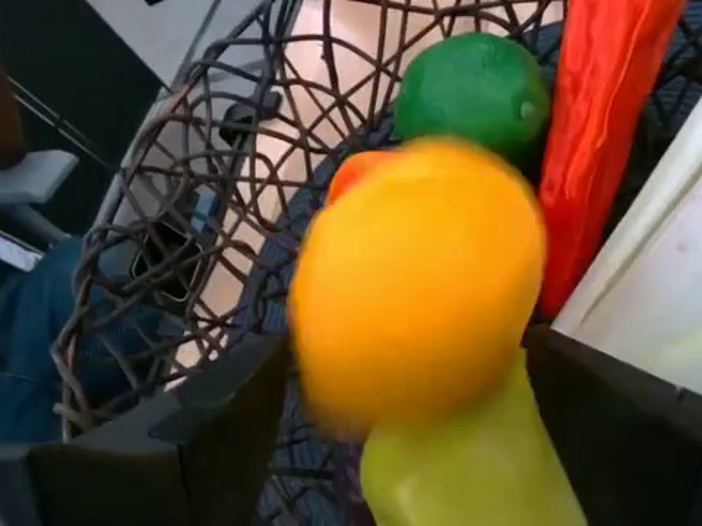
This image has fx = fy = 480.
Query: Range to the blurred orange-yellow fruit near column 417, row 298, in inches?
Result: about 3.7 inches
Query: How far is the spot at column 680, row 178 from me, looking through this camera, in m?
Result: about 0.126 metres
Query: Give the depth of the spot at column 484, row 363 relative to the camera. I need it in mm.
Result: about 100 millimetres
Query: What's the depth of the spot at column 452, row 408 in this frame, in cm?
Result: about 10.5 centimetres
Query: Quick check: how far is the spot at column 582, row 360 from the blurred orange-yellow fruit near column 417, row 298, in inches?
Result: about 1.3 inches
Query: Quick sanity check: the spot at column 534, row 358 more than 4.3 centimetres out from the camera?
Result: yes
